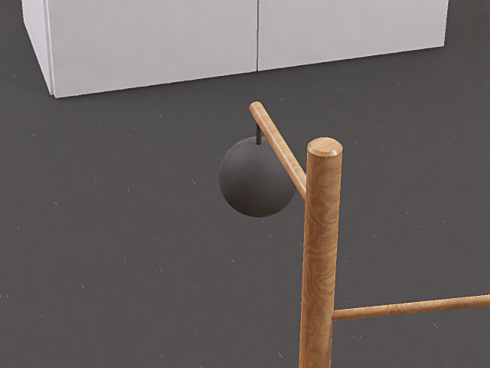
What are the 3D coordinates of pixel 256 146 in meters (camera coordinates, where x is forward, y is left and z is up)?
(0.867, -0.007, 0.025)

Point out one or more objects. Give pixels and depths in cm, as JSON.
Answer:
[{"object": "ball", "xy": [255, 179], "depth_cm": 85.8}]

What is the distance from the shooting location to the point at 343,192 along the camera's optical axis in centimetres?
138.1

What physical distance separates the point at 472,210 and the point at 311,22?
0.368m

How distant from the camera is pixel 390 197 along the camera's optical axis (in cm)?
137.3

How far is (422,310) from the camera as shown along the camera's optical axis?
0.785 meters

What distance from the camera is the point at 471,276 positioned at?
1.255m

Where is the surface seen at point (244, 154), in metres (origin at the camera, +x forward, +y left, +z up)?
(0.864, 0.000, 0.020)

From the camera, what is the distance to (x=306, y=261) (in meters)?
0.778

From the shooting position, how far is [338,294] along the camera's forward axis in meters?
1.228

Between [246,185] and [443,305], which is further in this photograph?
[246,185]

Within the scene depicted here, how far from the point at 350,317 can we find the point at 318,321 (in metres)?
0.020

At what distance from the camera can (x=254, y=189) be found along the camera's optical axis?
0.860 meters

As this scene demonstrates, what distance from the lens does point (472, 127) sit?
1499mm

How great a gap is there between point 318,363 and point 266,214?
0.115 m

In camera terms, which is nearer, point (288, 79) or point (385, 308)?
point (385, 308)

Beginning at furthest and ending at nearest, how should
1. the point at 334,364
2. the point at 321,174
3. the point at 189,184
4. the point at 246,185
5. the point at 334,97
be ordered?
the point at 334,97 → the point at 189,184 → the point at 334,364 → the point at 246,185 → the point at 321,174

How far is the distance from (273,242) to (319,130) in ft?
0.763
